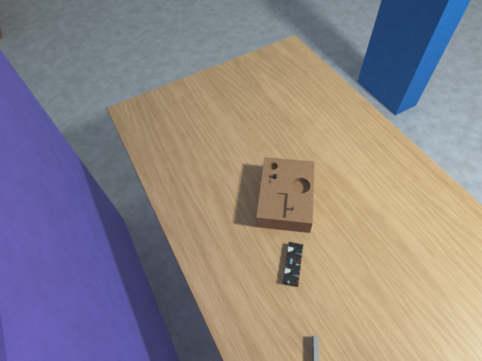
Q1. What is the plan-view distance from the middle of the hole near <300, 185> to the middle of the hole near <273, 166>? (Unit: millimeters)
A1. 96

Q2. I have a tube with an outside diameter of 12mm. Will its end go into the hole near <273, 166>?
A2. Yes

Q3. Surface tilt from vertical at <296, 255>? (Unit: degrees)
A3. 90

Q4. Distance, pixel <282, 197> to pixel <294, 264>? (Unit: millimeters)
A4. 174

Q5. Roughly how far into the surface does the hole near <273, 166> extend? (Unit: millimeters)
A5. 15

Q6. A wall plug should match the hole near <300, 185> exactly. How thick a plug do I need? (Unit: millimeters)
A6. 50

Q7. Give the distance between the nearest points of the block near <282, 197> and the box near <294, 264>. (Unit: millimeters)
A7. 37

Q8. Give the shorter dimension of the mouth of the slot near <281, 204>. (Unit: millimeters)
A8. 27

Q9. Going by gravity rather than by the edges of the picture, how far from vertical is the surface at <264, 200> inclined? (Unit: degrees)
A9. 90

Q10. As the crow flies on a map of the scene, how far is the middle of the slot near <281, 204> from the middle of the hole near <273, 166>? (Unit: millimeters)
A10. 124

